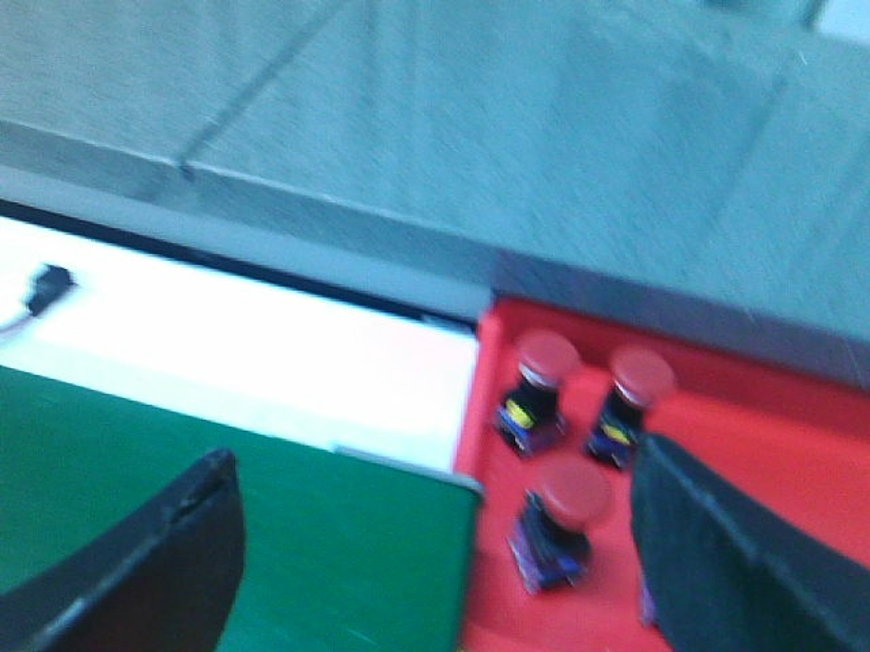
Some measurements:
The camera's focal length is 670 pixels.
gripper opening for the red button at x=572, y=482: 3.7 cm.
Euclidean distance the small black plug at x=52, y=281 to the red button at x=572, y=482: 37.8 cm.
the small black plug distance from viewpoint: 47.3 cm.
